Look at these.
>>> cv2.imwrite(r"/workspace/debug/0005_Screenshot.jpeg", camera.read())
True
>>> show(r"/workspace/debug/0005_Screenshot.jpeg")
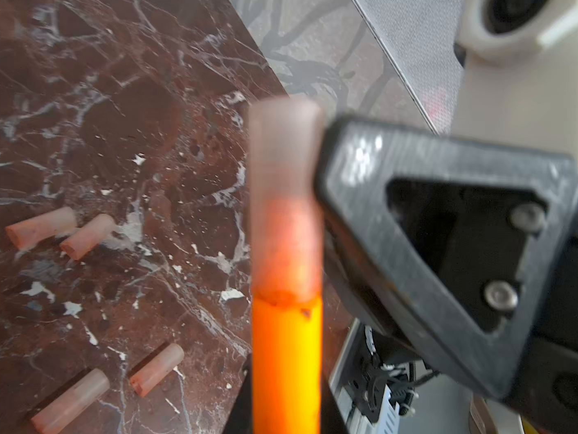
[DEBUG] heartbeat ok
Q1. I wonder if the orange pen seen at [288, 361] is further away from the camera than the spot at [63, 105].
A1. no

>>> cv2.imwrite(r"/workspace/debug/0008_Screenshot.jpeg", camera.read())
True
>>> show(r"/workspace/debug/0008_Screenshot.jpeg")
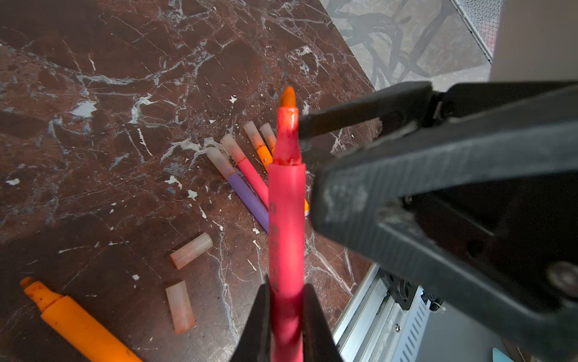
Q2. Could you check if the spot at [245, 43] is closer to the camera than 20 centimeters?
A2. no

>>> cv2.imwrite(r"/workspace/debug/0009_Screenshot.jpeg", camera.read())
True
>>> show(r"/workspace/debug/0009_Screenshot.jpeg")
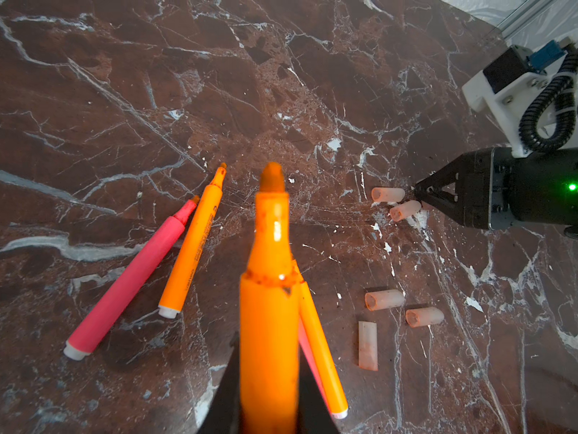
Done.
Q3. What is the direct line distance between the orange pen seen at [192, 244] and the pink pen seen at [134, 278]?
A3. roughly 4.3 centimeters

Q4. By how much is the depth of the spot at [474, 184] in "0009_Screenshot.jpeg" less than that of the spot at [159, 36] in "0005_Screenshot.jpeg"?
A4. 15.1 centimeters

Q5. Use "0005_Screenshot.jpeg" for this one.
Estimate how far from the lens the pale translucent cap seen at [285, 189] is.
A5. roughly 4.9 centimeters

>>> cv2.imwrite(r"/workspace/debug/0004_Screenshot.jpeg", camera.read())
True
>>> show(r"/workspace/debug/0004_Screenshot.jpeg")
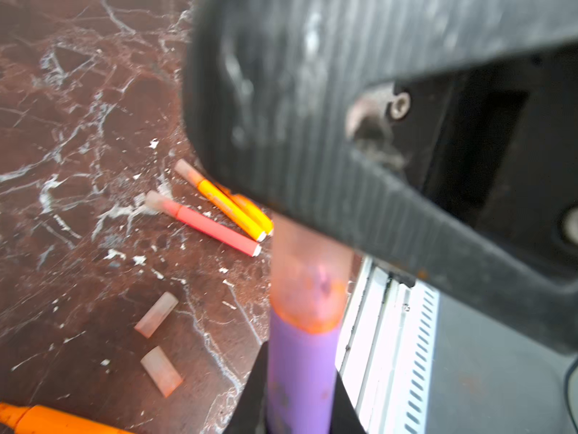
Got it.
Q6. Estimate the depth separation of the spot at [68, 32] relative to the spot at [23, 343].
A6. roughly 14.9 centimeters

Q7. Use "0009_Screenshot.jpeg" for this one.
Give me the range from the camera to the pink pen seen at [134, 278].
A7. roughly 15.7 centimeters

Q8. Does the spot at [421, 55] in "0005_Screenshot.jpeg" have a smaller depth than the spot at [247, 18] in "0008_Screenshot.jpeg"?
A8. no

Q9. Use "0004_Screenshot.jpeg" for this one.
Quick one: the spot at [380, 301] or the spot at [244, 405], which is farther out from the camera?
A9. the spot at [380, 301]

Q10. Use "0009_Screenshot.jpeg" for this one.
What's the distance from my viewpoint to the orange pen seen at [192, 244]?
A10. roughly 17.8 centimeters

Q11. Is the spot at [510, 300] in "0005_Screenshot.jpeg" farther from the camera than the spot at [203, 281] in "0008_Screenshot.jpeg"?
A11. no

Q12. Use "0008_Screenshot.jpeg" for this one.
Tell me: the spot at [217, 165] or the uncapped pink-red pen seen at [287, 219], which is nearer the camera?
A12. the uncapped pink-red pen seen at [287, 219]

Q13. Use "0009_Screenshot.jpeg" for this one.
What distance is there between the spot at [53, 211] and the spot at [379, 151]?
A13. roughly 33.0 centimeters

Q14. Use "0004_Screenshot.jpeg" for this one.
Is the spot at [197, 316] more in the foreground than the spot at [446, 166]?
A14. no

